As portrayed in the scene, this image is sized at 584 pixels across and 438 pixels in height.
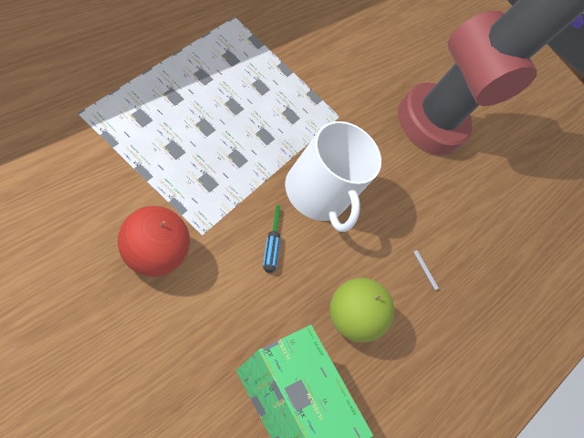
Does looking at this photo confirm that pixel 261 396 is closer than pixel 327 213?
Yes

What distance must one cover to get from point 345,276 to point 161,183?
25.3 centimetres

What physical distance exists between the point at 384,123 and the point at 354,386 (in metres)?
0.40

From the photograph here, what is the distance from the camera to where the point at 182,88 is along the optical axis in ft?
3.06

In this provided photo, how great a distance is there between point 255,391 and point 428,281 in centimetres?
30.3

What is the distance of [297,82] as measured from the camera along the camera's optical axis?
1017mm

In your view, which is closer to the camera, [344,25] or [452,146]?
[452,146]

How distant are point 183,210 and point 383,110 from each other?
36.8 centimetres

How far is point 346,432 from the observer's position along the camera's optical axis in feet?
2.35

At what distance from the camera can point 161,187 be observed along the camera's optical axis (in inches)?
33.56

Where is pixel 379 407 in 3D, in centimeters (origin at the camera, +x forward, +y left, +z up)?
(82.7, -10.1, -21.8)

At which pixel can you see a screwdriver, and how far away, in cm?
(272,246), 85.5 cm

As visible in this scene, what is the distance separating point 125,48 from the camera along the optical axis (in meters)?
0.93

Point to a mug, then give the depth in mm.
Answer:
[324,186], 858 mm

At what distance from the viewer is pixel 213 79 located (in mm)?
961

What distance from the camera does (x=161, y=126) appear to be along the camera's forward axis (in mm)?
893

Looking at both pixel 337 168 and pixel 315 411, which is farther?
pixel 337 168

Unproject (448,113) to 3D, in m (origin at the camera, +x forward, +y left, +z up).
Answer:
(1.009, -0.221, 0.149)

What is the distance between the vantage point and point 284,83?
1.01 m
